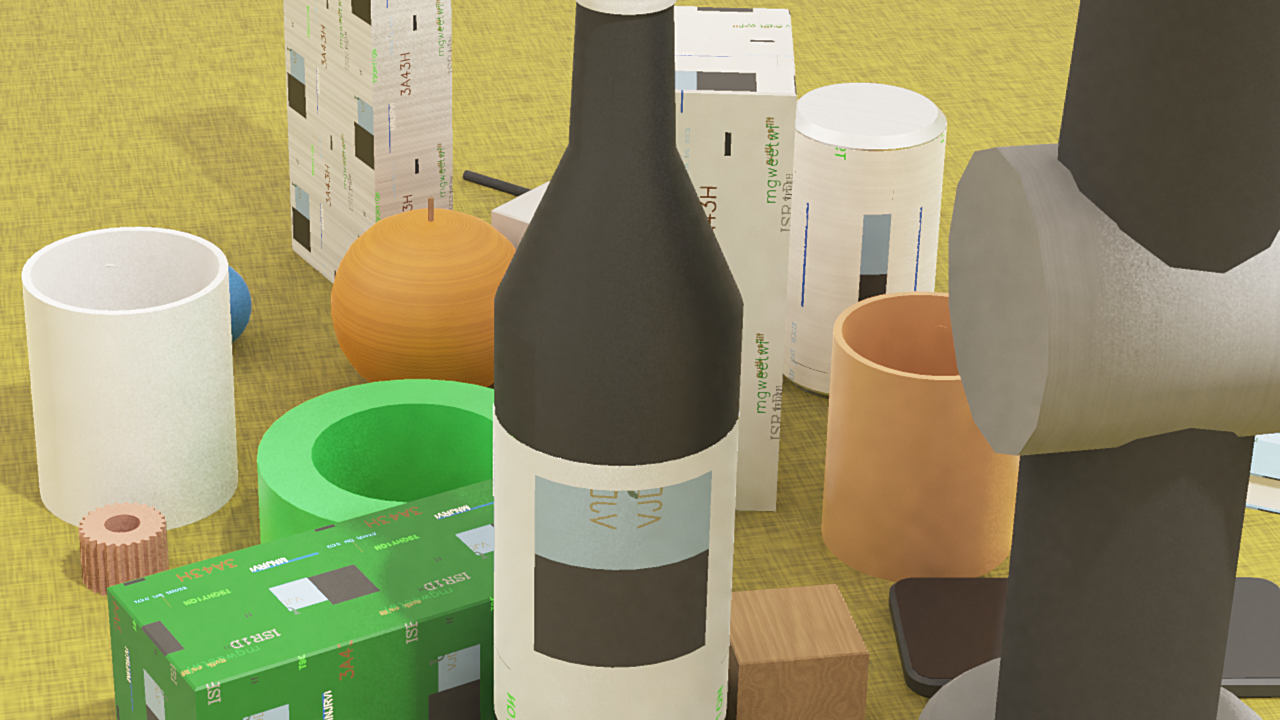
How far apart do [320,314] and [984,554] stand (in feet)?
1.134

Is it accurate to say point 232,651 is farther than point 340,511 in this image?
No

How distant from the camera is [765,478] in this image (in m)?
1.119

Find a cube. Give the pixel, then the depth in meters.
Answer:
(795, 656), 0.953 meters

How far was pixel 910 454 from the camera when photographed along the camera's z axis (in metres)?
1.056

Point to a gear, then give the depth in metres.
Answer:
[122, 545], 1.051 metres

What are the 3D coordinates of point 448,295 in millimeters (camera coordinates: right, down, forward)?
(-78, -26, 1156)

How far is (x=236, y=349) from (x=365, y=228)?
3.06 inches

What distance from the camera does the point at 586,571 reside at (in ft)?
2.849

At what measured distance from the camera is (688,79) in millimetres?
1055

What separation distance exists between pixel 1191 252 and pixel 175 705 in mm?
351

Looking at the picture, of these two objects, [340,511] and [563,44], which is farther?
[563,44]

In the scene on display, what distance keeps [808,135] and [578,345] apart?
350 mm

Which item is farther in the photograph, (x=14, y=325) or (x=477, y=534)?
(x=14, y=325)

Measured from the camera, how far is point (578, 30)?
822 mm

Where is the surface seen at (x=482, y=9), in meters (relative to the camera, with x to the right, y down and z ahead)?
(-0.090, -0.199, 1.624)

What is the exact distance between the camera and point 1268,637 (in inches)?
40.86

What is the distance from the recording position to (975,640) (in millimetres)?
1032

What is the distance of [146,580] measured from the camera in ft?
3.108
